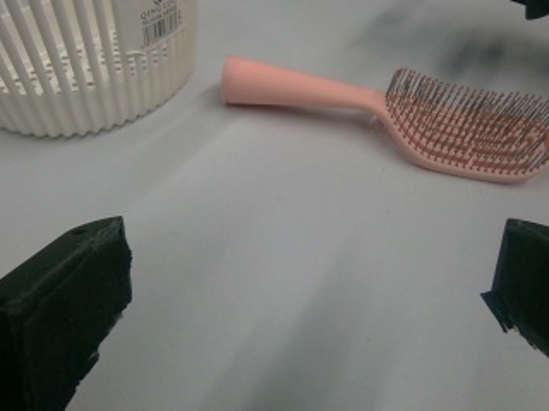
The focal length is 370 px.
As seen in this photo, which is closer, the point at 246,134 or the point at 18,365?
the point at 18,365

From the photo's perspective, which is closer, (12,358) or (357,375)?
(12,358)

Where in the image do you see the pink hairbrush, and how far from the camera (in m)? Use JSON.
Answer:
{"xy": [429, 117], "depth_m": 0.255}

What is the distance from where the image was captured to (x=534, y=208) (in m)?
0.230

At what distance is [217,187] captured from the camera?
0.207 metres

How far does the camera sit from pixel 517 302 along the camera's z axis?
7.9 cm

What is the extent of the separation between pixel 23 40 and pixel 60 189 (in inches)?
2.78

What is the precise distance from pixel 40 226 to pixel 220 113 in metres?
0.126

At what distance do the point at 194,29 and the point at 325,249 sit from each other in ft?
0.542

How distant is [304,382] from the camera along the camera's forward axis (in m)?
0.147

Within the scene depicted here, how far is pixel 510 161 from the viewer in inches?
9.49

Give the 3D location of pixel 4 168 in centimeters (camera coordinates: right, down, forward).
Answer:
(-14.2, -1.9, 19.6)

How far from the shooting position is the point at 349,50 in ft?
1.081

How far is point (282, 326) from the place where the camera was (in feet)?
0.528

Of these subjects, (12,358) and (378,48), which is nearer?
(12,358)

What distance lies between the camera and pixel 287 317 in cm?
16.4

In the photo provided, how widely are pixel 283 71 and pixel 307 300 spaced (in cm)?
14.8

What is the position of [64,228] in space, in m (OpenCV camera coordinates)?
(-0.100, 0.011, 0.177)
